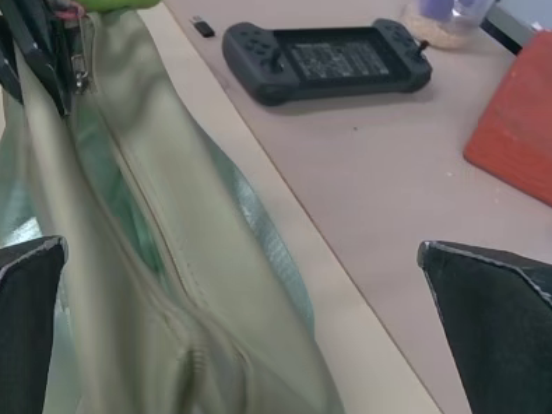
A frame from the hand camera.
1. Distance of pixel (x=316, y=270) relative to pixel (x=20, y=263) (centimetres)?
about 32 cm
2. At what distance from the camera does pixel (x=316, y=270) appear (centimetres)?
about 39 cm
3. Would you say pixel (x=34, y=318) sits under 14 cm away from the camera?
yes
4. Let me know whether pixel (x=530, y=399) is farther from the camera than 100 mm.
no
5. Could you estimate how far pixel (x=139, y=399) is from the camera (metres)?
about 0.12 m
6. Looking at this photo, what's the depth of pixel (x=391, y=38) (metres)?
about 0.57 m
